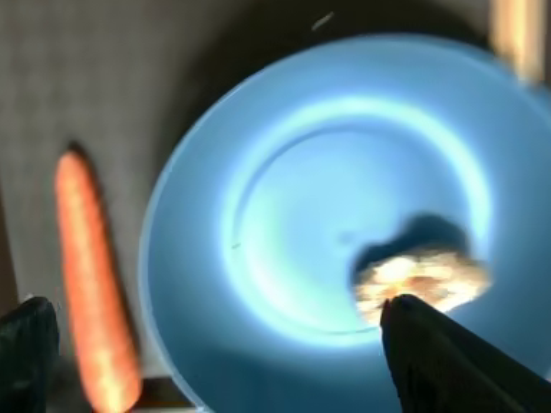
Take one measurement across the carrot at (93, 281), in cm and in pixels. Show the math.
True size ~ 2.6 cm
Endpoints: (65, 287), (115, 277)
Apparent size = sqrt((115 - 65)**2 + (287 - 277)**2) = 51 px
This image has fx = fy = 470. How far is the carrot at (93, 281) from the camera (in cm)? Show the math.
Depth = focal length * true size / apparent size = 470 * 2.6 / 51 = 24.0 cm
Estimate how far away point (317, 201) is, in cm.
24.6
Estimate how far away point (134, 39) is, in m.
0.23
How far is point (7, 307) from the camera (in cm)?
26.3
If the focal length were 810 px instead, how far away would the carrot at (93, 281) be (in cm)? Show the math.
Depth = focal length * true size / apparent size = 810 * 2.6 / 51 = 41.3 cm
